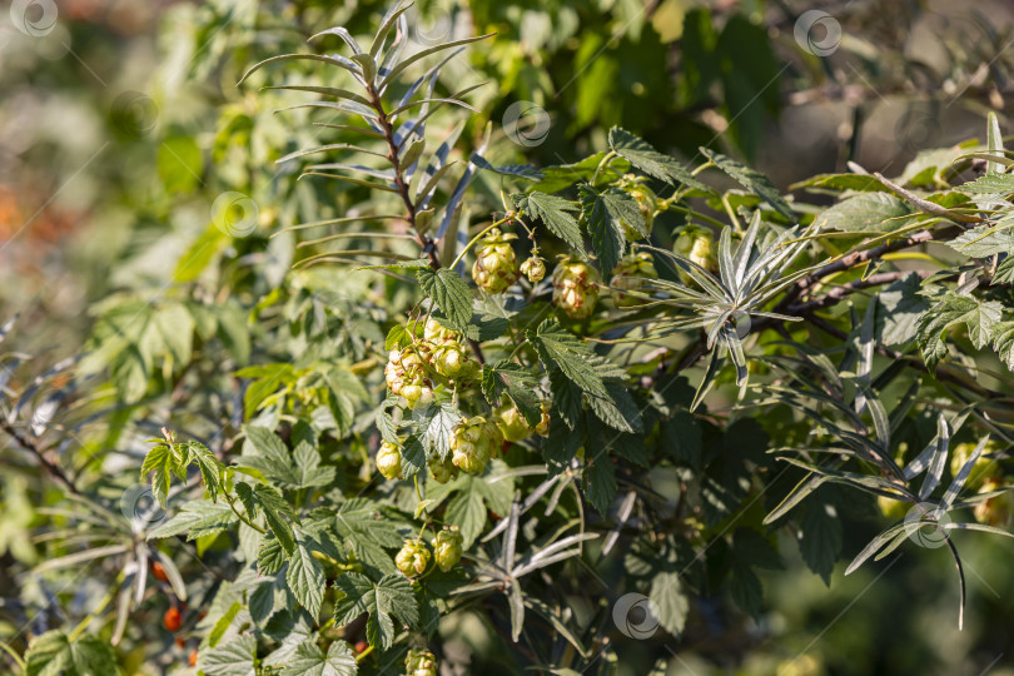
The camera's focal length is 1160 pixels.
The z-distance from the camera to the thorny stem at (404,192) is 57 centimeters.
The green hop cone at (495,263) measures 2 centimeters across.
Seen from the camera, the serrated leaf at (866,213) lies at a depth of 59 centimeters.
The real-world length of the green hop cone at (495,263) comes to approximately 3 centimeters.
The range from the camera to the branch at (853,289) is 60 centimeters.
